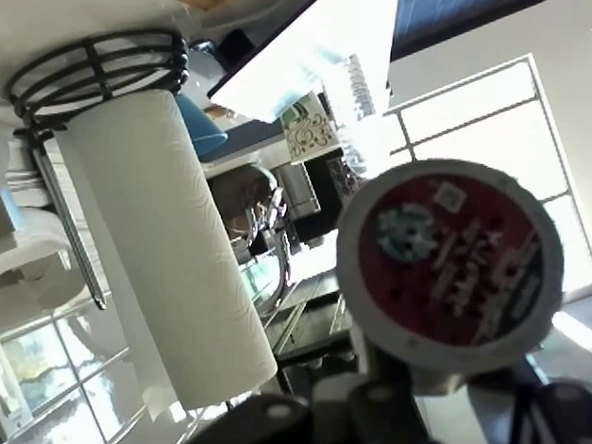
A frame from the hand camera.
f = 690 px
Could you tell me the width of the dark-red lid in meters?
0.046
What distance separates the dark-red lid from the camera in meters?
0.140
